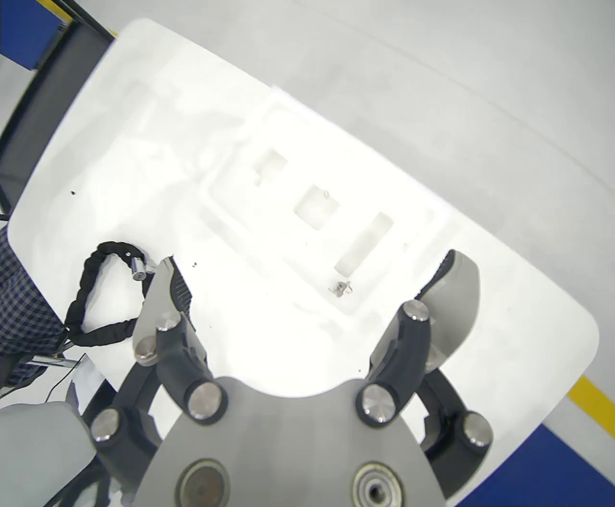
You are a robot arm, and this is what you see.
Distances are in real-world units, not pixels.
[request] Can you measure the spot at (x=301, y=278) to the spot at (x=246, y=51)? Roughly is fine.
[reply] 50 inches
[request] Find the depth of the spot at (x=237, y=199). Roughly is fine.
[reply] 13 inches
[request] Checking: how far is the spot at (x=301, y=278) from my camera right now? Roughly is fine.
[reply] 14 inches
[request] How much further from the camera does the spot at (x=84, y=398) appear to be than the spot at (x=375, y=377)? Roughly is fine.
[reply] 26 inches
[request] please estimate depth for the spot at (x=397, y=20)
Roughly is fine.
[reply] 37 inches
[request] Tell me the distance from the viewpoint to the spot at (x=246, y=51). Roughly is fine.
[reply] 43 inches
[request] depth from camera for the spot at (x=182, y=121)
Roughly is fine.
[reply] 16 inches
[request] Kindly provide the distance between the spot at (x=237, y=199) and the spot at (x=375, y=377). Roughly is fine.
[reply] 12 inches
